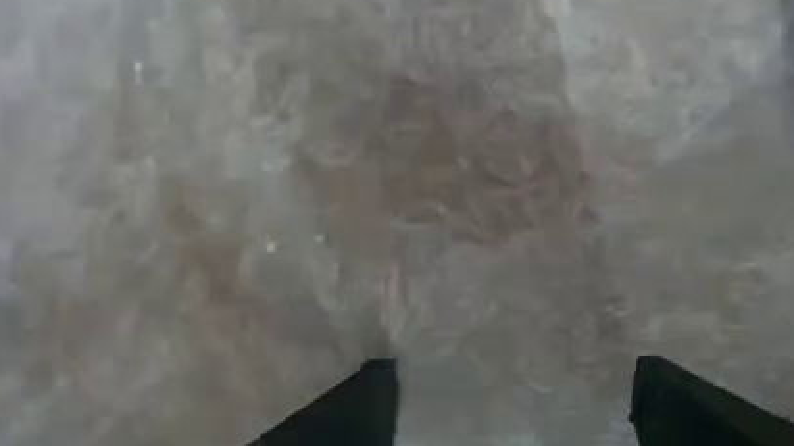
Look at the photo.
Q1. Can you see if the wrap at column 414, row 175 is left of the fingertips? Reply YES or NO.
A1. YES

